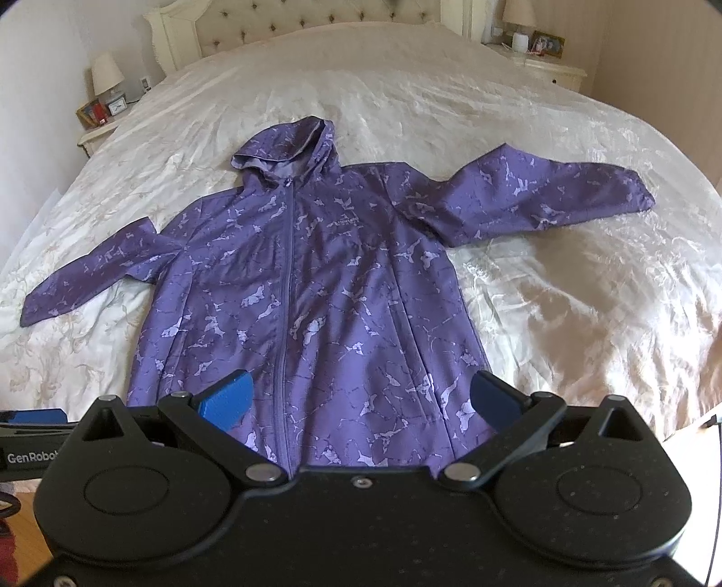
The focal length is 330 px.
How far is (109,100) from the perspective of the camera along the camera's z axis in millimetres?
1269

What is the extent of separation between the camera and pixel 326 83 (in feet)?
2.996

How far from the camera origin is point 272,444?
0.313 metres

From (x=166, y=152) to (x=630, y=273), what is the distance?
1014 mm

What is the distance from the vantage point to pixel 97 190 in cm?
65.8

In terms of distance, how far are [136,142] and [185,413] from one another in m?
1.126

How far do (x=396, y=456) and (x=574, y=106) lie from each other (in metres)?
0.851

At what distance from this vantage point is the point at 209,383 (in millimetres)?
344

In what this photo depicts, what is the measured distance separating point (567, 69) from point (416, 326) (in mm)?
1993

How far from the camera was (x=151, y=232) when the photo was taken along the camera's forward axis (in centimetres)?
48.6

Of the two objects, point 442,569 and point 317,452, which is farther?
point 317,452

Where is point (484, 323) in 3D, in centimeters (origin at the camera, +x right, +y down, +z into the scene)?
(14.3, 3.2, 37.4)

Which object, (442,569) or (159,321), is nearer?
(442,569)

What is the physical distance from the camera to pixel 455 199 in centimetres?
44.2

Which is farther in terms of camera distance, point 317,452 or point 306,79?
point 306,79

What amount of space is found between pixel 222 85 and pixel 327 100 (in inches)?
21.95

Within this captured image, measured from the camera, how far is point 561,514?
0.040 metres

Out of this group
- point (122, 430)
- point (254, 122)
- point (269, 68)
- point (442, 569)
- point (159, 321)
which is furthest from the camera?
point (269, 68)

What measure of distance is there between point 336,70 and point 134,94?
56.68 inches

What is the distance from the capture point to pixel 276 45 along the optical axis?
3.938 feet

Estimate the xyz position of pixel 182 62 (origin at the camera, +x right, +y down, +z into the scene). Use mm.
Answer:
(-1005, -1309, 1350)

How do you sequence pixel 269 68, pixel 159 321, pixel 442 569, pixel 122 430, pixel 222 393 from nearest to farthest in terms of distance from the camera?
pixel 442 569
pixel 122 430
pixel 222 393
pixel 159 321
pixel 269 68

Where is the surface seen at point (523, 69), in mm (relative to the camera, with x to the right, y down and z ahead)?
(581, -810, 899)
